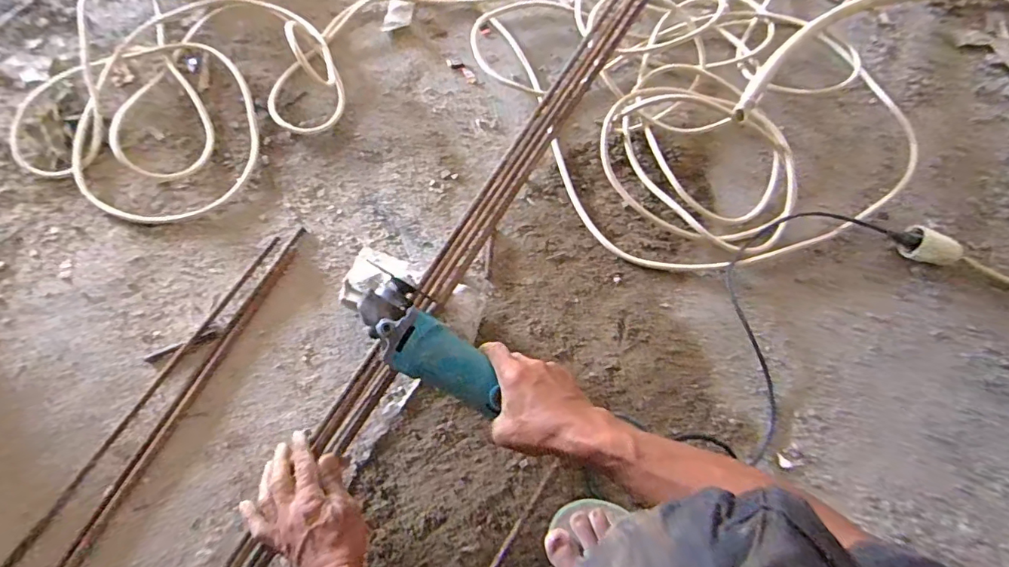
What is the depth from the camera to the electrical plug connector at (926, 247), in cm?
69.2
